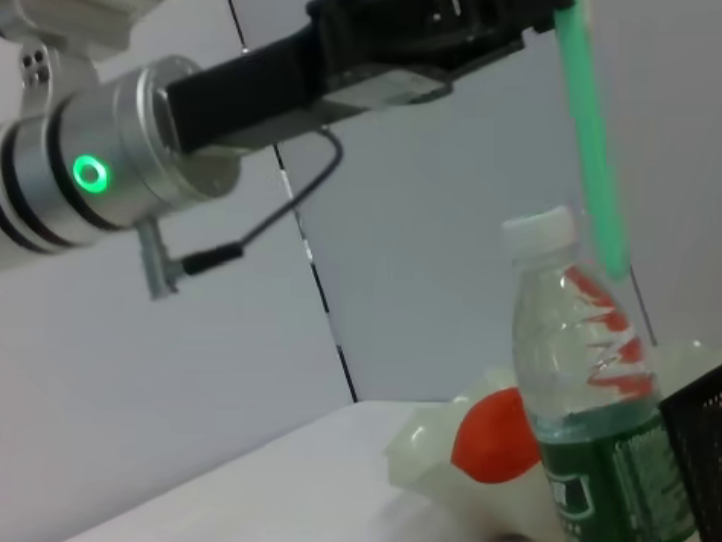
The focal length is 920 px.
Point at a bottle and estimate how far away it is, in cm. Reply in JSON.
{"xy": [587, 387], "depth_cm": 39.0}
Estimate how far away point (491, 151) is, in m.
0.742
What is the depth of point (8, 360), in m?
0.820
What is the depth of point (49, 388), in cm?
83.3
